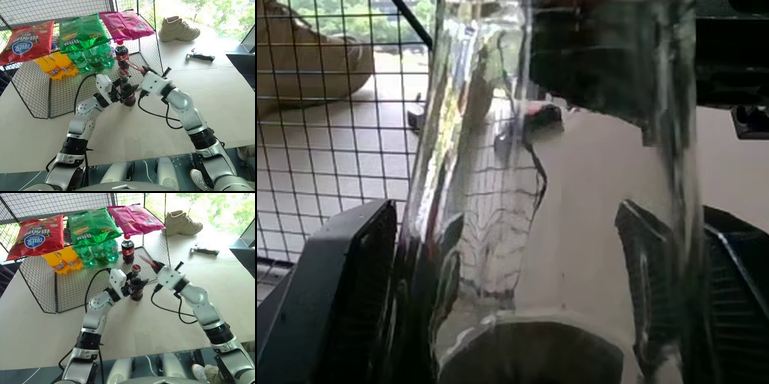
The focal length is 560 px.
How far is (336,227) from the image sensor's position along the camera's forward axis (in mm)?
78

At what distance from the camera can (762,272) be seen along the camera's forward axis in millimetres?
71

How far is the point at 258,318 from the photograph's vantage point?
0.210 feet

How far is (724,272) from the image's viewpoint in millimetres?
73

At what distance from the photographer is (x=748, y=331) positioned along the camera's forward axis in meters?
0.07

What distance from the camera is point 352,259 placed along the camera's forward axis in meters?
0.07
